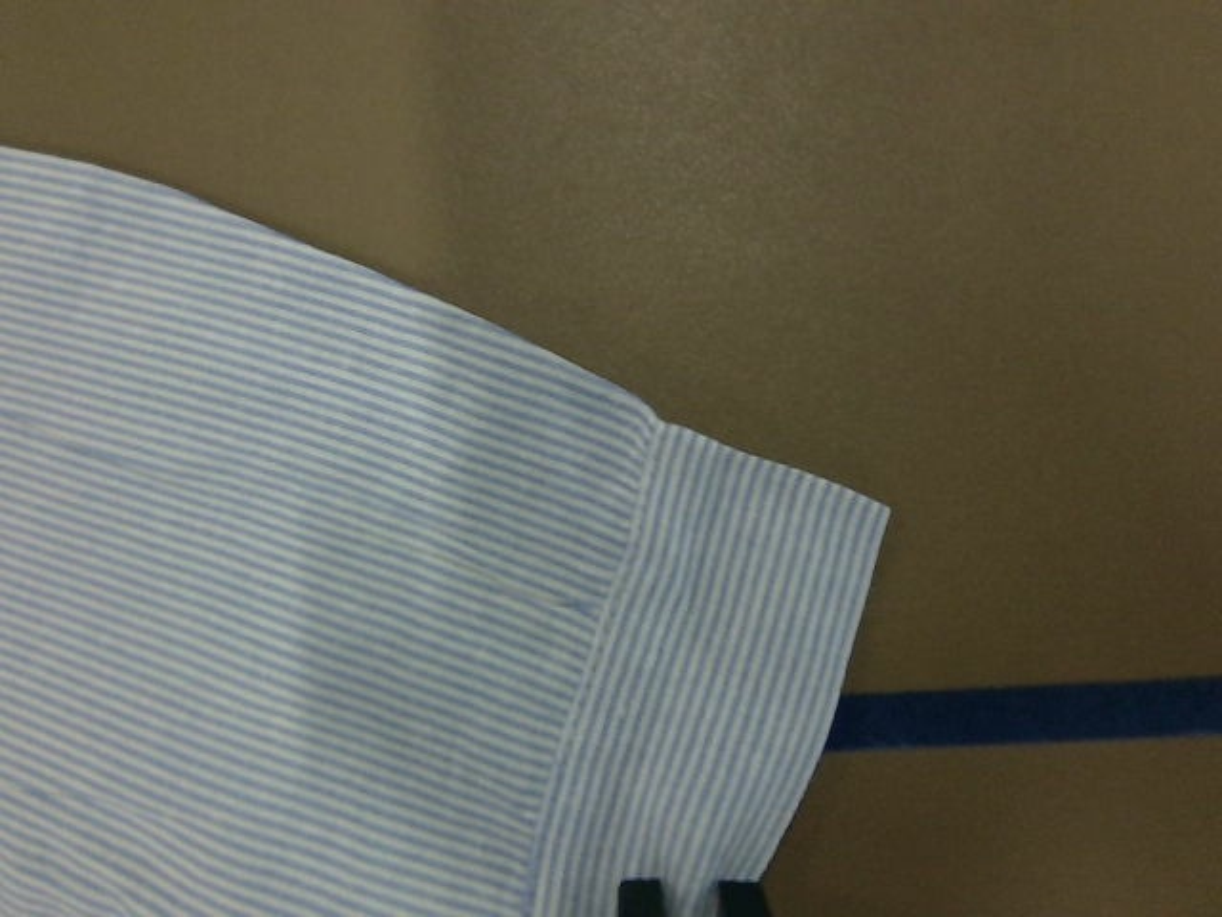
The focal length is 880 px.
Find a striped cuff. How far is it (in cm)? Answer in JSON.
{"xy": [701, 715], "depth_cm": 15.4}
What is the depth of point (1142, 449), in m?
0.155
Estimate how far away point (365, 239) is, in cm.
17.0
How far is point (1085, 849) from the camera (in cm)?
15.2
